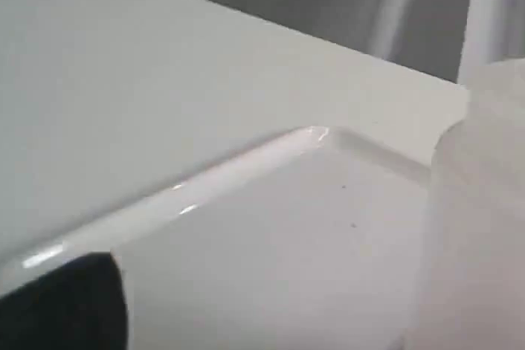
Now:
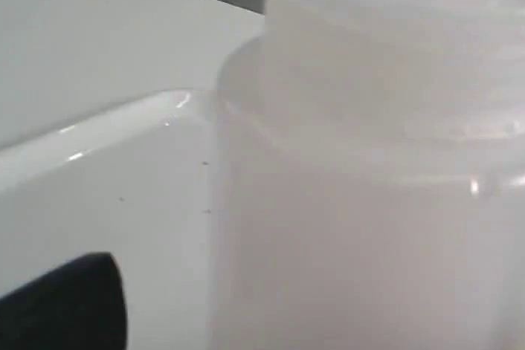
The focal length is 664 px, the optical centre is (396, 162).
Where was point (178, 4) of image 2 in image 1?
[297, 46]
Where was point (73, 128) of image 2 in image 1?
[240, 158]
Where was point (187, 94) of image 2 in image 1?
[326, 129]
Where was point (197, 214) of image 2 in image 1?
[341, 229]
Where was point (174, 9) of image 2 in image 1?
[295, 51]
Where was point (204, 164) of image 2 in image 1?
[339, 189]
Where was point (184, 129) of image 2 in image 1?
[320, 159]
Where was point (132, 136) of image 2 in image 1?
[282, 165]
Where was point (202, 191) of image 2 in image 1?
[342, 211]
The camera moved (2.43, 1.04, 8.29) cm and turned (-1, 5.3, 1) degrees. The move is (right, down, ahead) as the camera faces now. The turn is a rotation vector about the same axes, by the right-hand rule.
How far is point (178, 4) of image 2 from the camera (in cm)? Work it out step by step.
Match in image 1: (297, 46)
Lens distortion: small
Without the rotation = (297, 46) rotated by (1, -5.3, -1) degrees = (231, 34)
Disparity in x = 231 - 178 = 53 px
Pixels from centre = 231 - 396 = -165 px
Depth = (focal length * move right - pixels from centre * move ahead) / disparity = (664 * 2.43 - (-165) * 8.29) / 53 = (1613.52 - (-1367.85)) / 53 = 2981.37 / 53 = 56.3 cm
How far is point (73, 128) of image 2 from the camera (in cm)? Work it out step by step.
Match in image 1: (240, 158)
Lens distortion: small
Without the rotation = (240, 158) rotated by (1, -5.3, -1) degrees = (173, 149)
Disparity in x = 173 - 73 = 100 px
Pixels from centre = 173 - 396 = -223 px
Depth = (focal length * move right - pixels from centre * move ahead) / disparity = (664 * 2.43 - (-223) * 8.29) / 100 = (1613.52 - (-1848.67)) / 100 = 3462.19 / 100 = 34.6 cm
